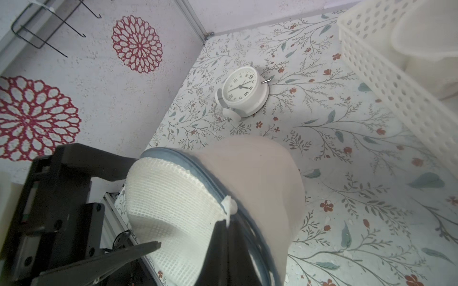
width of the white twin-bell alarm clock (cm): 12.0
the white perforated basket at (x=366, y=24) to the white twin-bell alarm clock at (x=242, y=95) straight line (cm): 25.8
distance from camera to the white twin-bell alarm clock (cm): 38.5
